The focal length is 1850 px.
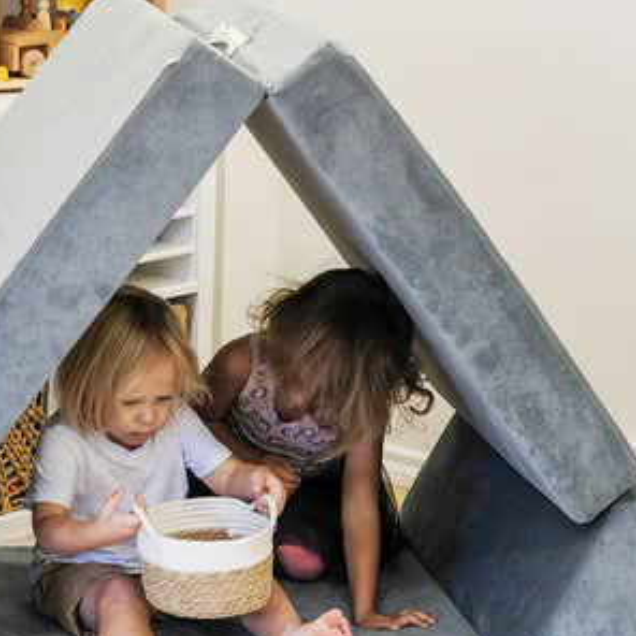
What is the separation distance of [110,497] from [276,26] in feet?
1.95

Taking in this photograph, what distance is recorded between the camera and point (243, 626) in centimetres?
230

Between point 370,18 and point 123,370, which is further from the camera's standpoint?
point 370,18

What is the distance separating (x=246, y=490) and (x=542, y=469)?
0.41m

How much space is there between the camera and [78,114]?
2069mm

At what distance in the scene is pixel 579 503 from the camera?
7.05ft

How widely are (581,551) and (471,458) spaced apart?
0.34 metres

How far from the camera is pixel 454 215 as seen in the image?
6.66ft

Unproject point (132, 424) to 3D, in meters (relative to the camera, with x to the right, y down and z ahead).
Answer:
(-0.23, 0.13, 2.25)

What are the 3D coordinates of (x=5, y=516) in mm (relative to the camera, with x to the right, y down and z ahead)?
(-491, 312, 2906)

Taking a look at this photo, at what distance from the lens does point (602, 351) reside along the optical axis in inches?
124

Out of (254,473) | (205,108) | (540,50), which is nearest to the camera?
(205,108)

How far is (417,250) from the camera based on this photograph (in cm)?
202

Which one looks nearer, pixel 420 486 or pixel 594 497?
pixel 594 497

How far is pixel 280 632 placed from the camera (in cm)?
220

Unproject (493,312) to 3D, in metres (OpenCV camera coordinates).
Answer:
(0.19, -0.01, 2.06)

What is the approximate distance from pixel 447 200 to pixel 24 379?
19.5 inches

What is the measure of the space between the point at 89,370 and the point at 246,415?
0.31 meters

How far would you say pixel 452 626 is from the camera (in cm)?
234

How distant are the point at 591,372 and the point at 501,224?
30 centimetres

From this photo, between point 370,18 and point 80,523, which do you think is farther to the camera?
point 370,18

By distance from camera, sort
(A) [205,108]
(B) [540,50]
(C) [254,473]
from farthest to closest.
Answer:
(B) [540,50], (C) [254,473], (A) [205,108]

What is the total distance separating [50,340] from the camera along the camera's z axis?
1.96 m
